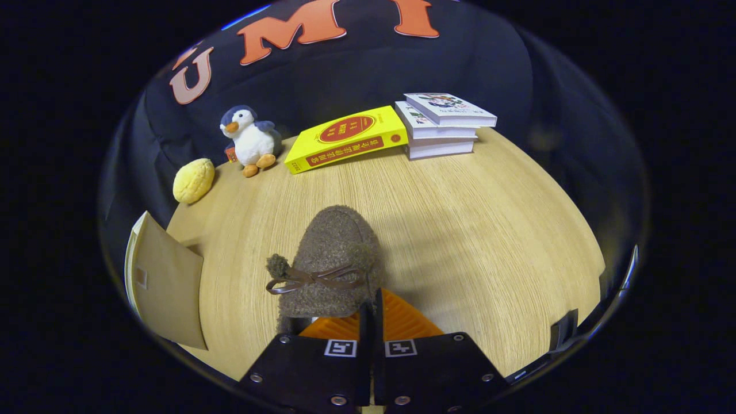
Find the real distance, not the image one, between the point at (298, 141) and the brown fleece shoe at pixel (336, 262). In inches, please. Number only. 16.1
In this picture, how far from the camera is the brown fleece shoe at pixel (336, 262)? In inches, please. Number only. 5.4
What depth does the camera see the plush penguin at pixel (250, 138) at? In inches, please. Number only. 14.5
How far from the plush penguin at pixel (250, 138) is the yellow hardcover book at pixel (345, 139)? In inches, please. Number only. 10.5
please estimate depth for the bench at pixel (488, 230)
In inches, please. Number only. 9.2
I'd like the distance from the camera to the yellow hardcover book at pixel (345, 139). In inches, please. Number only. 13.6
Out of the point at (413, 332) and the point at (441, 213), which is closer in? point at (413, 332)
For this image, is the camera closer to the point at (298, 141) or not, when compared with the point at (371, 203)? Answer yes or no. no
